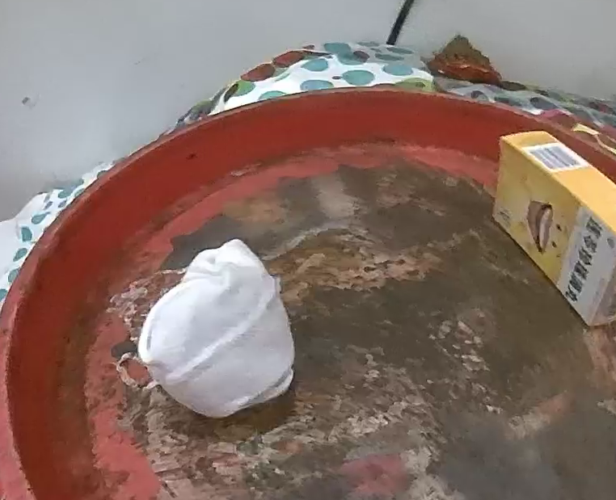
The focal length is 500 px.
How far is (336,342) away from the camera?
199 mm

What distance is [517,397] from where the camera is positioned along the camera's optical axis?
0.174 metres

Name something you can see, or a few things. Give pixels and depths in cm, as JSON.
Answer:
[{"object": "yellow box", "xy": [577, 223], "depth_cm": 19.4}, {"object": "rolled white sock", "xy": [221, 340], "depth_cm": 15.0}]

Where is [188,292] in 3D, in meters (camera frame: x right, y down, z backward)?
(-0.036, 0.013, -0.149)

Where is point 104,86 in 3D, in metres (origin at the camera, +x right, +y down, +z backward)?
(-0.225, -0.204, -0.531)

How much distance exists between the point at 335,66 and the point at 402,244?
0.665 feet

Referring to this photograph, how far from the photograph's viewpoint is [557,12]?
1.261 feet

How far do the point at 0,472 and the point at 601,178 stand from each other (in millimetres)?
263

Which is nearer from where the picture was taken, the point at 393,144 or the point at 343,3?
the point at 393,144

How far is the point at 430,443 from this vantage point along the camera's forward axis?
16.1cm

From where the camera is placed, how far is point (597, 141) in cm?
33.6

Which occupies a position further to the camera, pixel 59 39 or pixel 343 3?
pixel 59 39

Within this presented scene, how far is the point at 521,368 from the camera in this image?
0.184 m

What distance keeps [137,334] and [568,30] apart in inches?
17.65

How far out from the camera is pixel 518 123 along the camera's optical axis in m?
0.284

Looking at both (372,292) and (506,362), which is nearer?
(506,362)

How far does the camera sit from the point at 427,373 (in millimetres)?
185

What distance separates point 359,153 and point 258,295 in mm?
185
